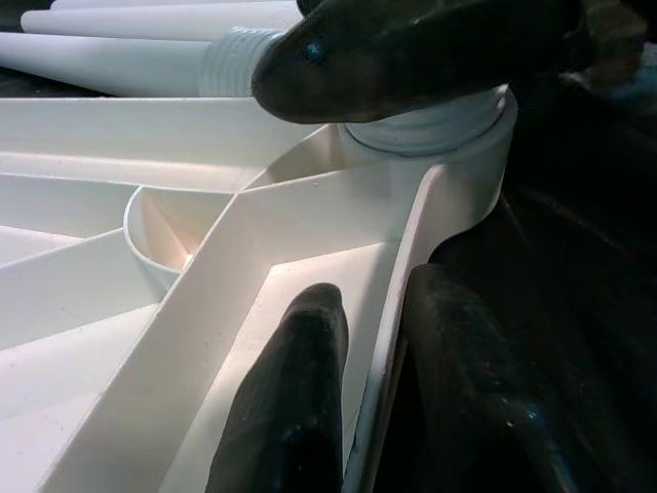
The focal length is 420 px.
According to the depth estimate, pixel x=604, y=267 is 10.8 centimeters from the camera.
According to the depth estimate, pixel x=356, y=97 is 8.0 centimeters from the camera.
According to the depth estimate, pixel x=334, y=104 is 8.4 centimeters from the camera.
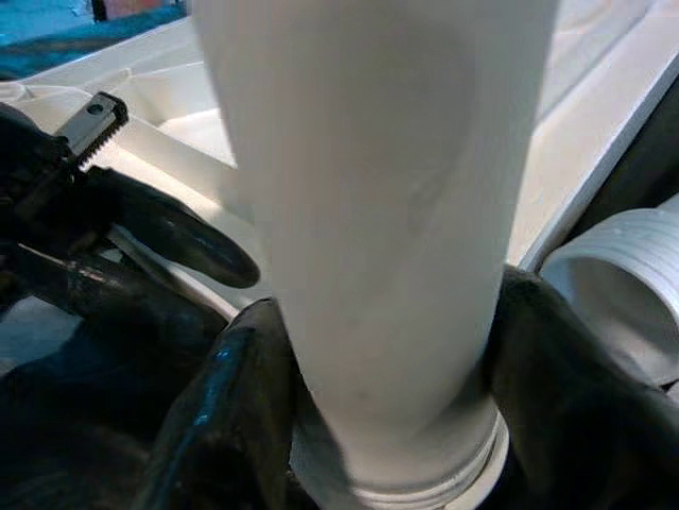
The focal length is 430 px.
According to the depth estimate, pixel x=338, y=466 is 8.0 centimeters from the camera.
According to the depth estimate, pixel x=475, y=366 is 7.0 centimeters from the camera.
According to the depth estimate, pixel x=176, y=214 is 15.8 centimeters from the camera.
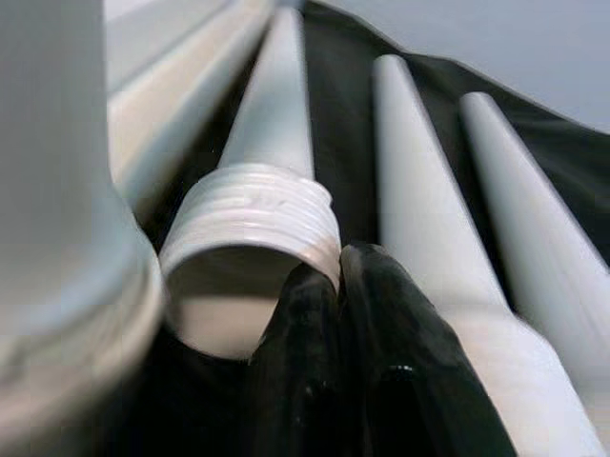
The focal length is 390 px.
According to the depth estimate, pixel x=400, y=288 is 7.0 centimeters from the camera.
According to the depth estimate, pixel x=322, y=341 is 6.2 centimeters from the camera.
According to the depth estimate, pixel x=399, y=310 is 6.6 centimeters from the camera.
